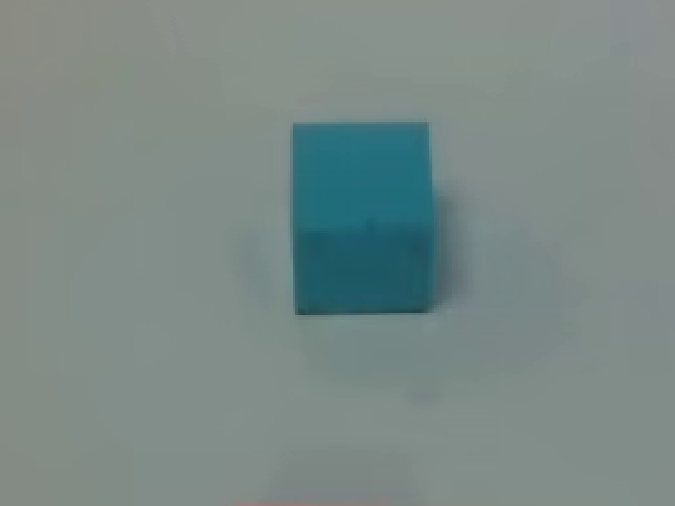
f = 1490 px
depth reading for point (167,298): 42.2 centimeters.
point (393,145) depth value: 41.1 centimeters.
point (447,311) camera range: 41.8 centimeters.
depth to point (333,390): 40.0 centimeters.
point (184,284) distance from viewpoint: 42.5 centimeters.
